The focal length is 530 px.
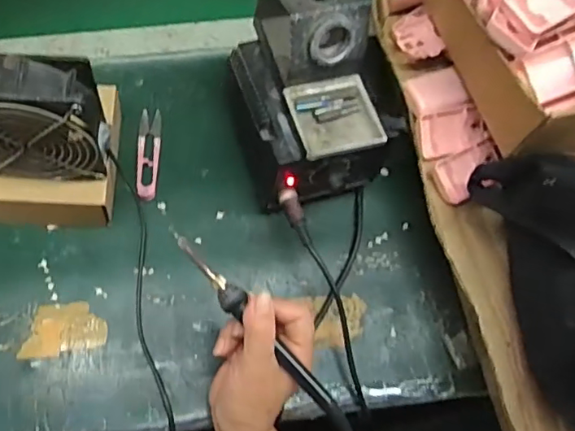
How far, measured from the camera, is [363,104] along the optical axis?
1.637 ft

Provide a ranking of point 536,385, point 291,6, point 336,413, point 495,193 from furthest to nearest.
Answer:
point 495,193, point 536,385, point 291,6, point 336,413

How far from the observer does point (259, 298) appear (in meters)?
0.40

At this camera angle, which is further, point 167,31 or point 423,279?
point 167,31

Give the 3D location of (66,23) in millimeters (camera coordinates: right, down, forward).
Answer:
(-304, -265, 718)

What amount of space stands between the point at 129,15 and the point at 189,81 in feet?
0.70

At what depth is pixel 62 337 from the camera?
45.7 cm

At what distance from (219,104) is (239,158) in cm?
6.7

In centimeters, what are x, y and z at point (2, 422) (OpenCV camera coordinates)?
(-25.1, 18.3, 41.9)

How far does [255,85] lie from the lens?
50.8 cm

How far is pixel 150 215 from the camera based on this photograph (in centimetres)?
52.0

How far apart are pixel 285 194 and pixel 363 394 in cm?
19.5

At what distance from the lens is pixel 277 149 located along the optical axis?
1.580 ft

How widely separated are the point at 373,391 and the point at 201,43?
410mm

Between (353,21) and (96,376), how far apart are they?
1.212ft

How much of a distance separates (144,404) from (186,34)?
1.347ft

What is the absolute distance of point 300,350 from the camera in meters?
0.41

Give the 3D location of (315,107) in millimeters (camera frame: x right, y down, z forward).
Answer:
(20, -91, 489)

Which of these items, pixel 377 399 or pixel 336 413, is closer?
pixel 336 413

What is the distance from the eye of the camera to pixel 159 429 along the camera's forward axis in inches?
17.57

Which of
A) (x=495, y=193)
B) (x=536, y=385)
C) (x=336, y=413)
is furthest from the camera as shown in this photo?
(x=495, y=193)

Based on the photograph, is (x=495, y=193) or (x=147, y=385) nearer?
(x=147, y=385)

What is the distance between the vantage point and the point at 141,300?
1.594ft
